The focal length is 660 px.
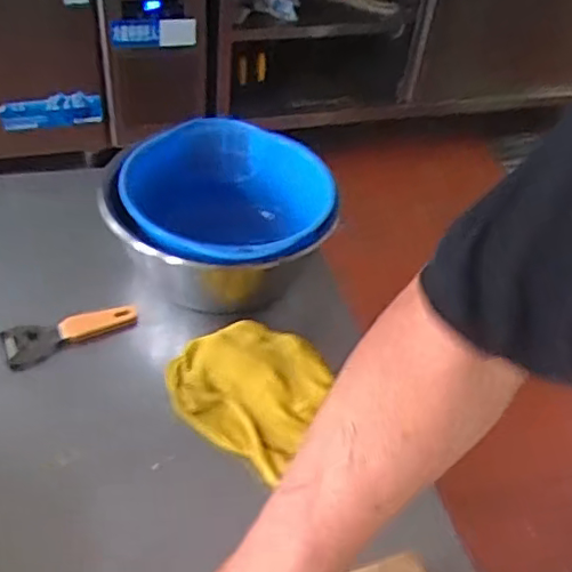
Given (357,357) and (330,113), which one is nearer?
(357,357)

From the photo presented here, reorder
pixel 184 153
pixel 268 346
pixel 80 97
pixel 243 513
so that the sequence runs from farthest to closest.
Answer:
1. pixel 80 97
2. pixel 184 153
3. pixel 268 346
4. pixel 243 513

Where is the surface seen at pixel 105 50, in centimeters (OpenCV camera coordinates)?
(-60.2, -78.5, 217.1)

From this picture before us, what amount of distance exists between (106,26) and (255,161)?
61.39 inches

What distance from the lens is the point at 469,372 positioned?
35.5 cm

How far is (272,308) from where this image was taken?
0.803 meters

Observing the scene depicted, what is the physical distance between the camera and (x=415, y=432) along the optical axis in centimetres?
35.7

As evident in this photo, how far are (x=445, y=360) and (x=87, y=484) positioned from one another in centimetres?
41.4

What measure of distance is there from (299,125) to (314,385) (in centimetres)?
207.2

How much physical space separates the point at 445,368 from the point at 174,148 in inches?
22.87

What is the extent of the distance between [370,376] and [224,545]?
31.5 cm

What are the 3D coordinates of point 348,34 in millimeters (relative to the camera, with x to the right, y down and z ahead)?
(250, -999, 2607)

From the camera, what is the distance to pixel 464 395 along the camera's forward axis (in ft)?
1.176

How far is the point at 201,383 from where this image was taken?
668 millimetres

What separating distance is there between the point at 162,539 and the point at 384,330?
1.161ft

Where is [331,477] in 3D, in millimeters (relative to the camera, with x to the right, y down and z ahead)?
(25, 104, 361)

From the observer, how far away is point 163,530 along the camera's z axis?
0.609 meters

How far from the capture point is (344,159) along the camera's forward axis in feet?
8.867

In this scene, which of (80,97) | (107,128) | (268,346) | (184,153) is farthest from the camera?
(107,128)

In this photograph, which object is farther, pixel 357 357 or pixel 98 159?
pixel 98 159

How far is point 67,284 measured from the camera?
2.710 feet

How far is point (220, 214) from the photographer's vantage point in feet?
2.718

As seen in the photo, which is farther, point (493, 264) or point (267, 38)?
point (267, 38)
